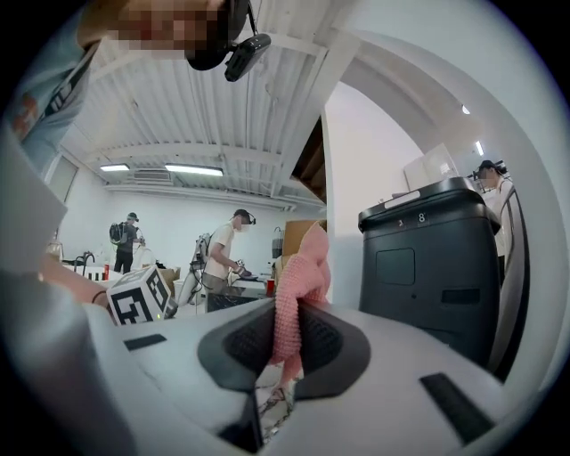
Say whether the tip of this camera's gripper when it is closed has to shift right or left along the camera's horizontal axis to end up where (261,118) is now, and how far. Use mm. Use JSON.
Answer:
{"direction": "left", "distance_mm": 357}

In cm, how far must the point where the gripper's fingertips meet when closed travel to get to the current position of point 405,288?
47.4

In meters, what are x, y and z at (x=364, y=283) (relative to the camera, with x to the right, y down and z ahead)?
(0.336, 0.224, 0.519)

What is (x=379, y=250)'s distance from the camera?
46.8 cm

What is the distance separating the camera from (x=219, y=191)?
315.8 centimetres

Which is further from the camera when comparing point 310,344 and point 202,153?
point 202,153

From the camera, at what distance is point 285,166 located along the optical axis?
2173 millimetres

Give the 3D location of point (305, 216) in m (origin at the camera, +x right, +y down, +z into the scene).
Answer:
(0.519, -0.455, 3.920)

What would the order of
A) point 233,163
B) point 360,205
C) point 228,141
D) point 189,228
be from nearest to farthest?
1. point 360,205
2. point 228,141
3. point 233,163
4. point 189,228

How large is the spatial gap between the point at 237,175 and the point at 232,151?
78.2 cm

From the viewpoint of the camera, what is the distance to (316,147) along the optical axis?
1.788 m

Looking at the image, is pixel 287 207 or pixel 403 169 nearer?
pixel 403 169

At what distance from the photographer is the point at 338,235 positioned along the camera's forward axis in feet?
2.552

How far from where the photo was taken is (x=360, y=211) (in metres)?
0.857

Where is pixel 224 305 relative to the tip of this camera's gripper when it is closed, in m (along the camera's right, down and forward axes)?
(-0.378, 0.400, 0.619)

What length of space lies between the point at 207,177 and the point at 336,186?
129.40 inches

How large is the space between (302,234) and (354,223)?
0.352 metres

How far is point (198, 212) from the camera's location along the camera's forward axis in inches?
123.97

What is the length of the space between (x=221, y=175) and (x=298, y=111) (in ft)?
5.755

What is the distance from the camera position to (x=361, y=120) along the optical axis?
1219mm

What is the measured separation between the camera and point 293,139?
1623 millimetres

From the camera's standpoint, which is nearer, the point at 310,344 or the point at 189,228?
the point at 310,344

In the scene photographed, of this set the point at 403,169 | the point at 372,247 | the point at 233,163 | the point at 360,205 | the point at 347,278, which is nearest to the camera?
the point at 372,247

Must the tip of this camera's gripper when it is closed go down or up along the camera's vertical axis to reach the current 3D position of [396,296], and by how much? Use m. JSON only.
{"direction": "down", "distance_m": 0.164}

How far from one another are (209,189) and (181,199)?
34.06 inches

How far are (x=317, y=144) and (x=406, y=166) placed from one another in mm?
1228

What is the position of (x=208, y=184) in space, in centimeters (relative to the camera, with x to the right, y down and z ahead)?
(-215.6, -130.6, 327.7)
